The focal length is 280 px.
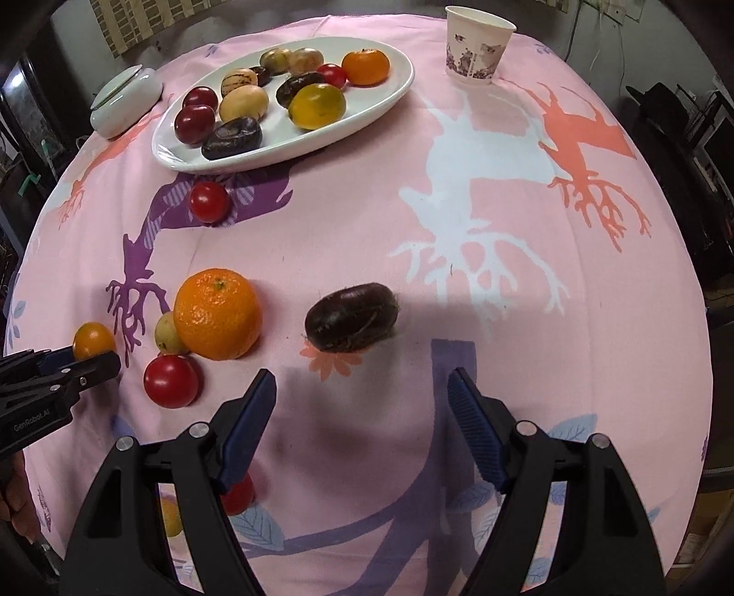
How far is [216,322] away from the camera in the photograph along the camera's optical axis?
0.11m

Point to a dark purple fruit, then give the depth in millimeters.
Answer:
(351, 317), 109 millimeters

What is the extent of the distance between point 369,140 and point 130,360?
239 millimetres

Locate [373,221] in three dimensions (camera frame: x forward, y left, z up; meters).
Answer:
(0.166, -0.006, 0.047)

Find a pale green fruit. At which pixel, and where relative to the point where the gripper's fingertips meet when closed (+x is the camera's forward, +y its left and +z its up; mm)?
(165,333), offset (-4, 108, 18)

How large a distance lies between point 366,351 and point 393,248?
0.06 metres

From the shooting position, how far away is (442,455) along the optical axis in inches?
4.73

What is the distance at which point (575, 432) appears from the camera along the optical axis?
11.2 centimetres

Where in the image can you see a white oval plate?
(367, 103)

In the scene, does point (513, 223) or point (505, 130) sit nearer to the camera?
point (513, 223)

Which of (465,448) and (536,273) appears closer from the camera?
(465,448)

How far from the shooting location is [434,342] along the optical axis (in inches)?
5.47

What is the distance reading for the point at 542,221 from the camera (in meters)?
0.15

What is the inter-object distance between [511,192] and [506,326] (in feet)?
0.31

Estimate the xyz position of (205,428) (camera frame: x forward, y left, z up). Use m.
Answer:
(0.070, 0.048, -0.039)

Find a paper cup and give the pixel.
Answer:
[477, 46]

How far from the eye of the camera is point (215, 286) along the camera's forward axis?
0.12m

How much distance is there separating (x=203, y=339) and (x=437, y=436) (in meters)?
0.12

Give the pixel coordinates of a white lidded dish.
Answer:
[126,99]

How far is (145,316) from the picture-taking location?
0.15m

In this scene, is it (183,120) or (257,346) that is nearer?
(257,346)

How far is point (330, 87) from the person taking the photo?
0.527 feet

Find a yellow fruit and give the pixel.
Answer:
(170, 518)
